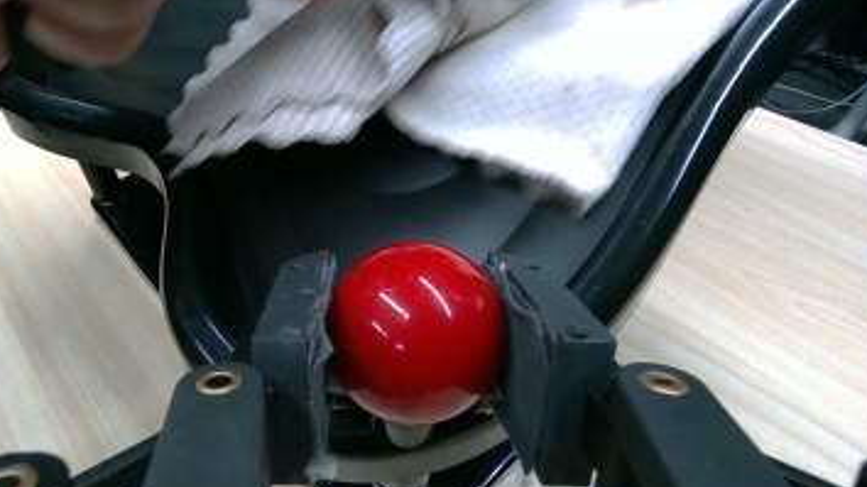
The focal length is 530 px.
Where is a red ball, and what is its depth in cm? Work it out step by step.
Pixel: (417, 326)
Edge pixels: (416, 243), (416, 422)
Apparent span = 422 − 243 = 179 px
True span ≈ 3.1 cm
Distance from the camera = focal length × true span ÷ apparent span = 530 × 3.1 ÷ 179 = 9.2 cm
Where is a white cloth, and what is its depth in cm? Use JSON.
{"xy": [522, 77], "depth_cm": 14.4}
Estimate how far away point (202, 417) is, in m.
0.063
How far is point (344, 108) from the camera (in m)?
0.139
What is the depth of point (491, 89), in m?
0.147
